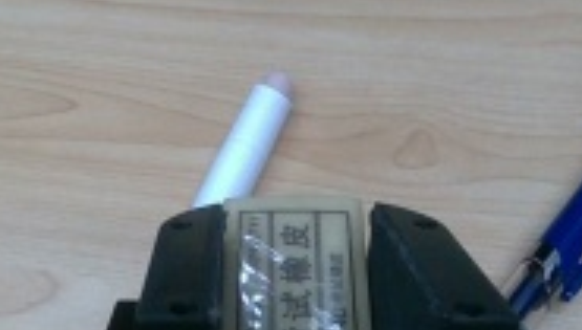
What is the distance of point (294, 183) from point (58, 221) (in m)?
0.066

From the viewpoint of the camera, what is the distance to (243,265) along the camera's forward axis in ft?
0.350

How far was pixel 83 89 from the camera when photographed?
216 mm

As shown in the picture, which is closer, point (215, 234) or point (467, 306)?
point (467, 306)

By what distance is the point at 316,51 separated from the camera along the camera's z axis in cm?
22.4

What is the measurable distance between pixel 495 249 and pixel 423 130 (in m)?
0.043

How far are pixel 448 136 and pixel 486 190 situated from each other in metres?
0.021

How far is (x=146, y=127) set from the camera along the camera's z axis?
0.205 m

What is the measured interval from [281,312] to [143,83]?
135 mm

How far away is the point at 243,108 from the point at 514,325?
0.130m

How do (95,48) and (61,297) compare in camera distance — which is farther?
(95,48)

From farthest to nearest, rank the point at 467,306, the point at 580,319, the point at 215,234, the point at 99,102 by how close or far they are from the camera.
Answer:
the point at 99,102 → the point at 580,319 → the point at 215,234 → the point at 467,306

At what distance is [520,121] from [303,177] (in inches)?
2.55

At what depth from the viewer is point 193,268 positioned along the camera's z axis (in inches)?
3.37

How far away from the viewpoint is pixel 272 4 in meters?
0.239

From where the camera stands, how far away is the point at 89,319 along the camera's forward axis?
0.542 feet

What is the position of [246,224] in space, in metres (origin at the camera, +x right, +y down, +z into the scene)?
(-0.008, 0.010, 0.114)

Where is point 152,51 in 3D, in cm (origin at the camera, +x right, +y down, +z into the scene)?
(-4.6, -3.7, 22.6)

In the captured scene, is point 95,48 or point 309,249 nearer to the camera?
point 309,249

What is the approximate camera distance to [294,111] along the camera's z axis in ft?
0.683

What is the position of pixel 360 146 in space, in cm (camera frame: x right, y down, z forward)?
(1.9, -0.5, 19.9)

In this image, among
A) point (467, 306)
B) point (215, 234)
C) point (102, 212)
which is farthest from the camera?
point (102, 212)

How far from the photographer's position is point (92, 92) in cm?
21.5
